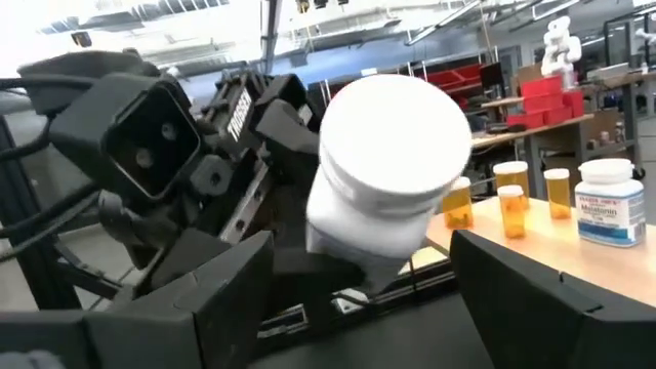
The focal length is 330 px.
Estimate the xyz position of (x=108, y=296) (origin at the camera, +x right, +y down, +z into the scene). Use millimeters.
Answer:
(-319, 160, 472)

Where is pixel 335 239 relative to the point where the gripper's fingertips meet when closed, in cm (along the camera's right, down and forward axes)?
(-0.8, 0.0, 0.3)

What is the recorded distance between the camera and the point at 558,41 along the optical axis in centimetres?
272.6

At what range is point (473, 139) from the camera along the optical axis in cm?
270.8

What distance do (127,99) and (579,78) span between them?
3.897 m

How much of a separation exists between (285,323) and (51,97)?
48.9 cm

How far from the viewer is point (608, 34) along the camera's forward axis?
4.359m

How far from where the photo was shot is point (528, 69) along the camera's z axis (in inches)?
121.22

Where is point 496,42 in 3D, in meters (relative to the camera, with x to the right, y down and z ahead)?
(2.483, -2.133, 4.881)

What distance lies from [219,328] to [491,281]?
0.214 feet

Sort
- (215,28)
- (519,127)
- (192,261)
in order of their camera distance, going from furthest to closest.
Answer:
(215,28), (519,127), (192,261)

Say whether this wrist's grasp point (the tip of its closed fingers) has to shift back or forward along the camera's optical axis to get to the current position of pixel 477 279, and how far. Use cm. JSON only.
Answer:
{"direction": "back", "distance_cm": 1.9}

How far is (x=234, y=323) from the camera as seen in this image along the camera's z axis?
7.4 centimetres

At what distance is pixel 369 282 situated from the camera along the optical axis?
0.141 metres

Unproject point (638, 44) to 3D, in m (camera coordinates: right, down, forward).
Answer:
(4.040, -1.852, 4.302)

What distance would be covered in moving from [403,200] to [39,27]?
503.3cm

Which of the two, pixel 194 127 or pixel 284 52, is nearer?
pixel 194 127

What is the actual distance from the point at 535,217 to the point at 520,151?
9.574 feet

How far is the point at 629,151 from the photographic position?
304.3cm

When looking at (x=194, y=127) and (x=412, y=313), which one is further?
(x=412, y=313)

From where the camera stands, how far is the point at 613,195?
1.065ft

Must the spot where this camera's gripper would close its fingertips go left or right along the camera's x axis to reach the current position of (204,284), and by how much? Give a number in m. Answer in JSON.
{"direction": "left", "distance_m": 0.036}

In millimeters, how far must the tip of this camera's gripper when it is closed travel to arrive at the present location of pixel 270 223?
103

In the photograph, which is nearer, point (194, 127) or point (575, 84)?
point (194, 127)

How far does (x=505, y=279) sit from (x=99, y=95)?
0.183 meters

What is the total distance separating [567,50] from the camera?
2.711 meters

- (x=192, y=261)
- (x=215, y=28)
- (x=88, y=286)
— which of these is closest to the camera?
(x=192, y=261)
